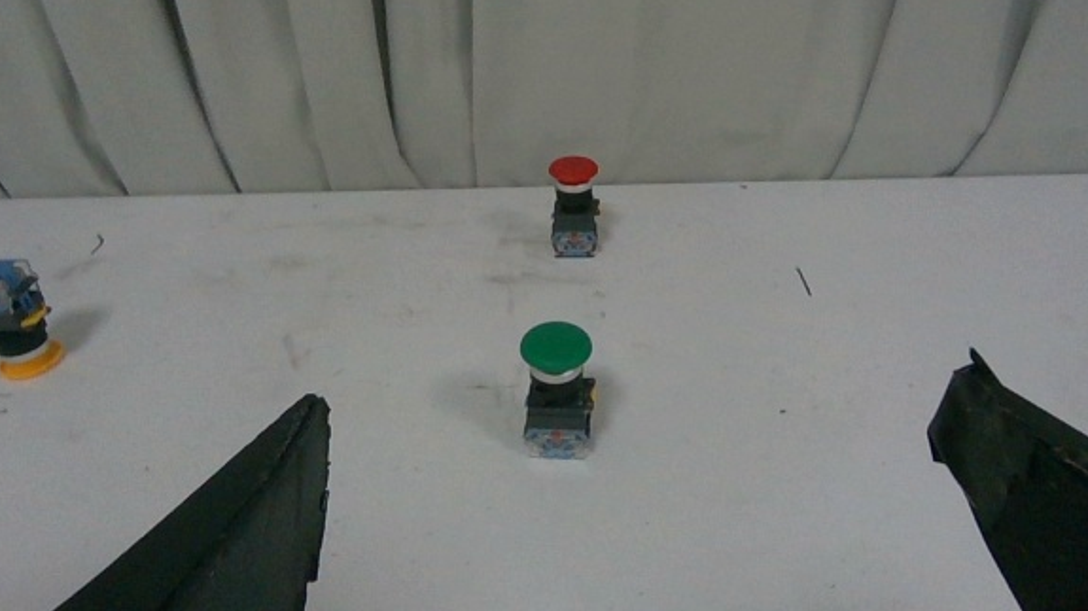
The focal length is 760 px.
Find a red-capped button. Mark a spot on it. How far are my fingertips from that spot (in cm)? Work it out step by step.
Where the fingertips would meet: at (605, 397), depth ≈ 10.0 cm
Red-capped button: at (572, 171), depth ≈ 57.6 cm
Ahead = object depth − fingertip depth = 57.6 − 10.0 = 47.6 cm
Right of the fingertips ≈ 1.2 cm
Down from the fingertips ≈ -6.6 cm
Straight-line distance = √(ahead² + right² + down²) = √(47.6² + 1.2² + (-6.6)²) = 48.1 cm
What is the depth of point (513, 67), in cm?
62.3
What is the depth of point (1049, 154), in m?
0.685
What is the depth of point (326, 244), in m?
0.634
